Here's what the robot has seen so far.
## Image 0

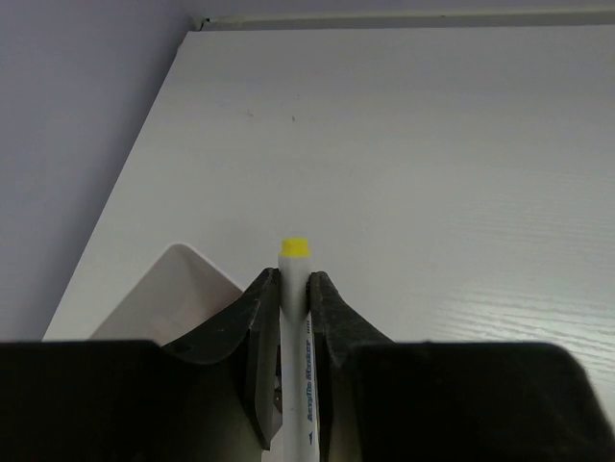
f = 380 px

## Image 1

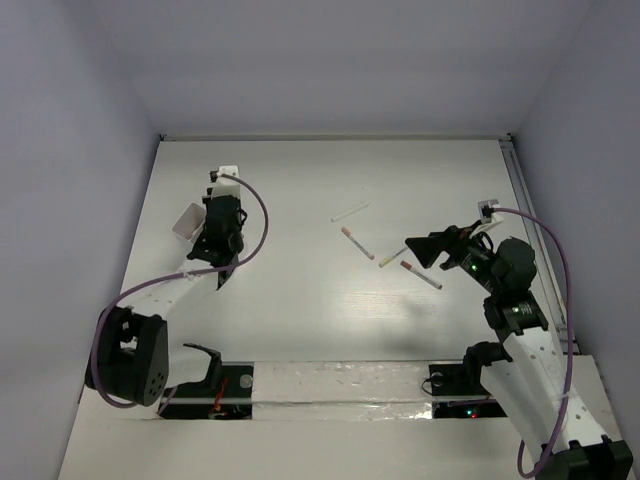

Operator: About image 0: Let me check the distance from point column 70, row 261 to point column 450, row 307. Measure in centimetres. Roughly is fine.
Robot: 37 centimeters
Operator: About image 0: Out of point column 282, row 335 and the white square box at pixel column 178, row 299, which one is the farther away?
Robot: The white square box at pixel column 178, row 299
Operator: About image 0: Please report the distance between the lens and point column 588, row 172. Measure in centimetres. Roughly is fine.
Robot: 31 centimeters
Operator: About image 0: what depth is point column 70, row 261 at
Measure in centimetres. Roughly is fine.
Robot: 38 centimeters
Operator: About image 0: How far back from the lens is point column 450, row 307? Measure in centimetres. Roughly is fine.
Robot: 28 centimeters
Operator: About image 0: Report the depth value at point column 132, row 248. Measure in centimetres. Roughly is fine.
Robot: 36 centimeters
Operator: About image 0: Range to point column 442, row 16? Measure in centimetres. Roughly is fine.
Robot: 44 centimeters
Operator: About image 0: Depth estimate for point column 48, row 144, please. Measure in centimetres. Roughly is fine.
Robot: 35 centimeters
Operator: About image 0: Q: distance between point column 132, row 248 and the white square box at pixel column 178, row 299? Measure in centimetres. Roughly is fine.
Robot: 16 centimeters
